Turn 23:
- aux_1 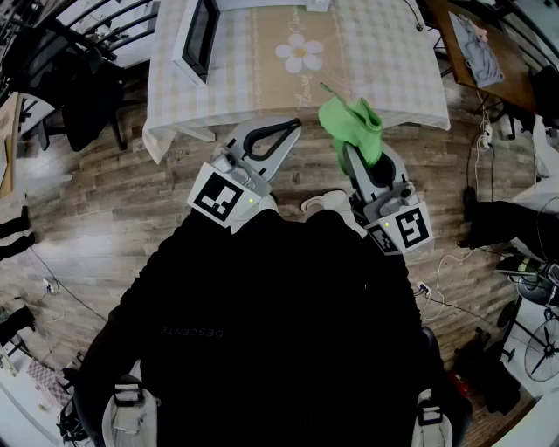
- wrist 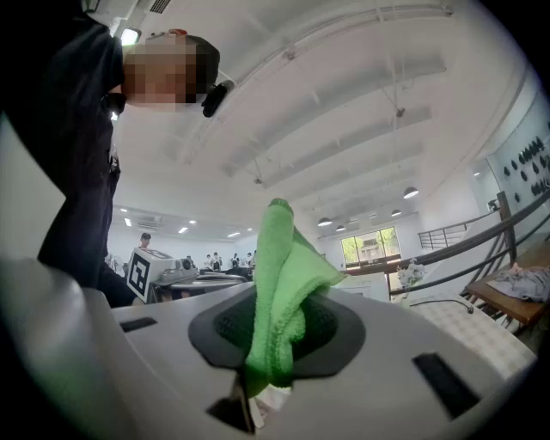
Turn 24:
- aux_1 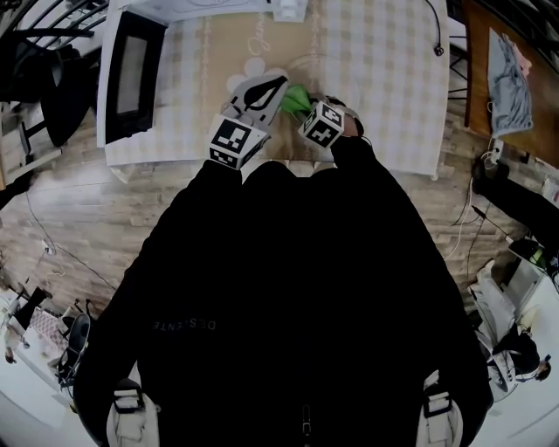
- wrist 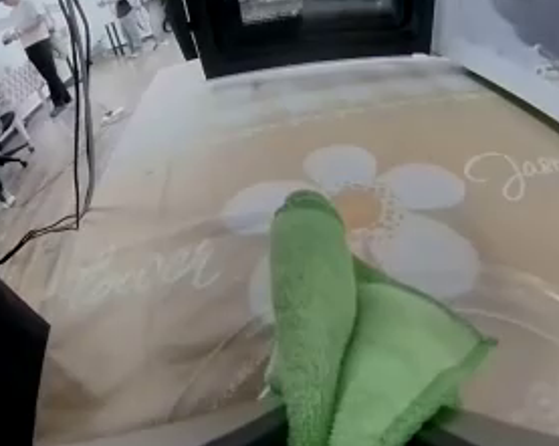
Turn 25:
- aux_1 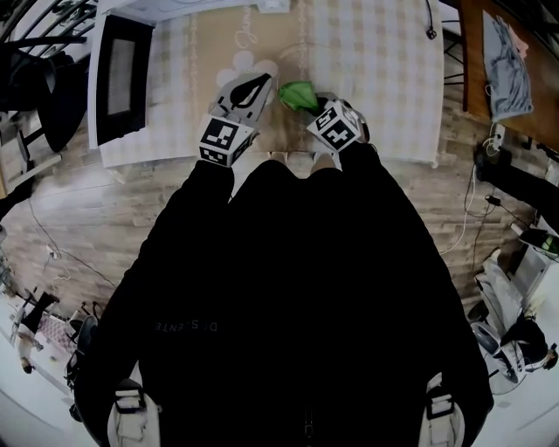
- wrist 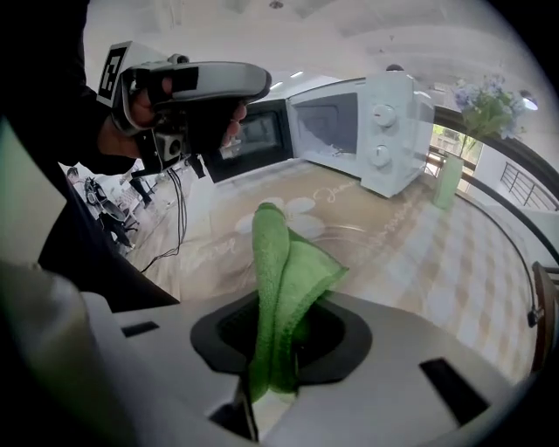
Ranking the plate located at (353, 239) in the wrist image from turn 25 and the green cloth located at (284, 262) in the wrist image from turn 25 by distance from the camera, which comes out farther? Of the pair the plate located at (353, 239) in the wrist image from turn 25 and the green cloth located at (284, 262) in the wrist image from turn 25, the one farther out is the plate.
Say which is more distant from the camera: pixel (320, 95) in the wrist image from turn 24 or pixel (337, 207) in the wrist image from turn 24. Of pixel (320, 95) in the wrist image from turn 24 and pixel (337, 207) in the wrist image from turn 24, the more distant from the viewpoint is pixel (320, 95) in the wrist image from turn 24.
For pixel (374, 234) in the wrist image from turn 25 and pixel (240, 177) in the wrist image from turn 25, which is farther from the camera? Of pixel (374, 234) in the wrist image from turn 25 and pixel (240, 177) in the wrist image from turn 25, the one farther from the camera is pixel (240, 177) in the wrist image from turn 25.
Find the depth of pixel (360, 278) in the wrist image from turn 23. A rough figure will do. Pixel (360, 278) in the wrist image from turn 23 has a depth from the camera of 0.7 m.
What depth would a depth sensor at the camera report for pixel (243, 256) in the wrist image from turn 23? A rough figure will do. Pixel (243, 256) in the wrist image from turn 23 has a depth from the camera of 4.8 m.
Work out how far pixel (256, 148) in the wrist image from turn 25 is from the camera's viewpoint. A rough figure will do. By my estimate, pixel (256, 148) in the wrist image from turn 25 is 0.5 m from the camera.
